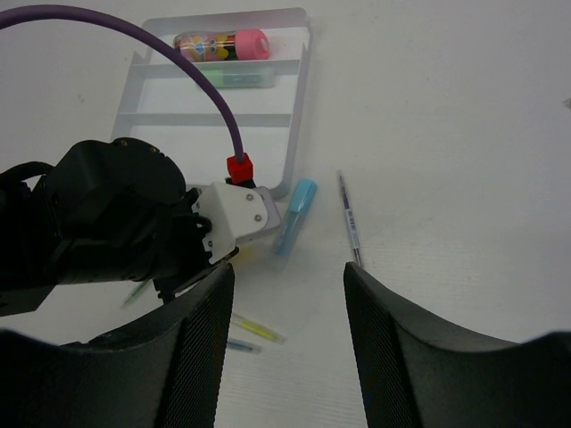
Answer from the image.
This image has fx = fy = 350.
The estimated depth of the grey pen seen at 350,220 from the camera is 0.42 m.
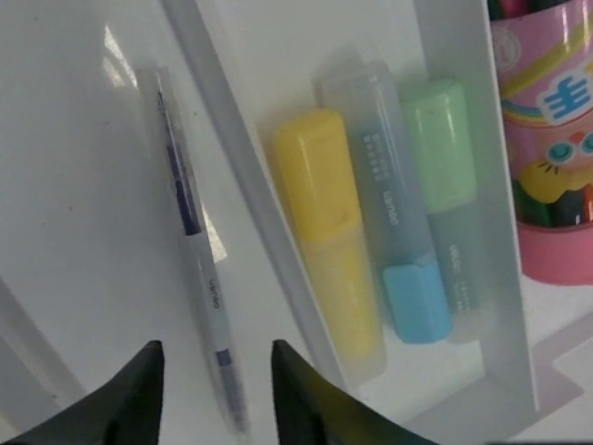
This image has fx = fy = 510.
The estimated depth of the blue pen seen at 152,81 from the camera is 0.16 m.
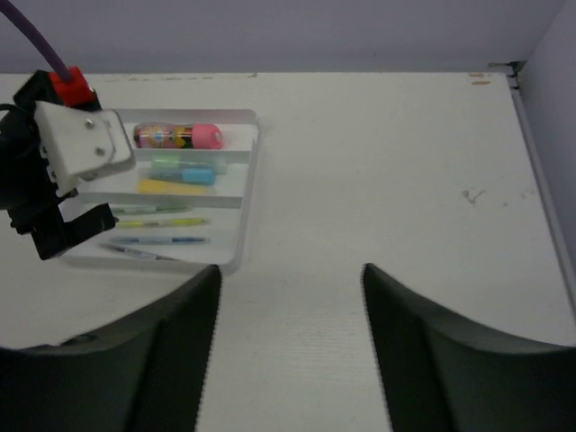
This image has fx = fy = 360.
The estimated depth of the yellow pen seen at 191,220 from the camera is 0.51 m.
